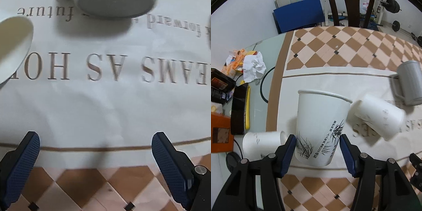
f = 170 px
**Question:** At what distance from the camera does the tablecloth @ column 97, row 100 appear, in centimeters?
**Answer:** Around 17.9 centimetres

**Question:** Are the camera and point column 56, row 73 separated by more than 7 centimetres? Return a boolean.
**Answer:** True

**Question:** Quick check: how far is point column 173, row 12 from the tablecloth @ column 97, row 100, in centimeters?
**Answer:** Around 14.7 centimetres

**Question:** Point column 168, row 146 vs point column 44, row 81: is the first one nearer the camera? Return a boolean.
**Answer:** True

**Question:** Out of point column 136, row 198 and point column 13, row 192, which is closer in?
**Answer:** Point column 13, row 192

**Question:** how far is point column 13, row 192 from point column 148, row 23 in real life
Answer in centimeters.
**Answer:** Around 20.1 centimetres

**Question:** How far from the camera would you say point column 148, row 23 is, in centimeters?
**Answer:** Around 18.2 centimetres

